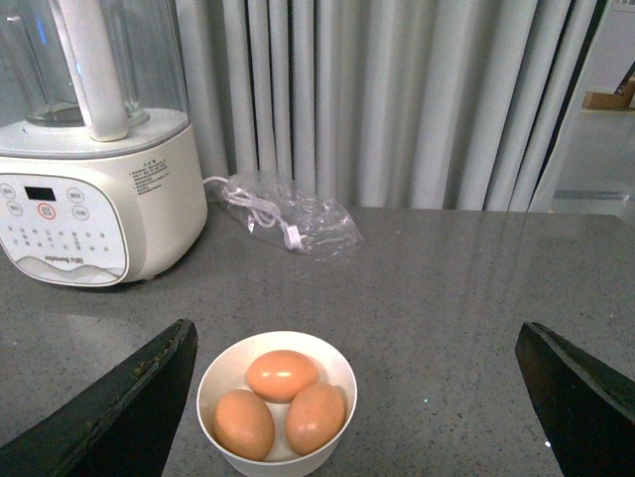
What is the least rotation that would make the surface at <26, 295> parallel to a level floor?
0°.
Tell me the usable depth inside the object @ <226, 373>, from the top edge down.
0.04 m.
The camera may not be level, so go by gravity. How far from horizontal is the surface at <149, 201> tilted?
88°.
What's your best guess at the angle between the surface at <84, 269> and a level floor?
89°.
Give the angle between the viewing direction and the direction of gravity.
61°.
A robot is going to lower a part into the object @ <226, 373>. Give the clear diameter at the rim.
0.11 m.
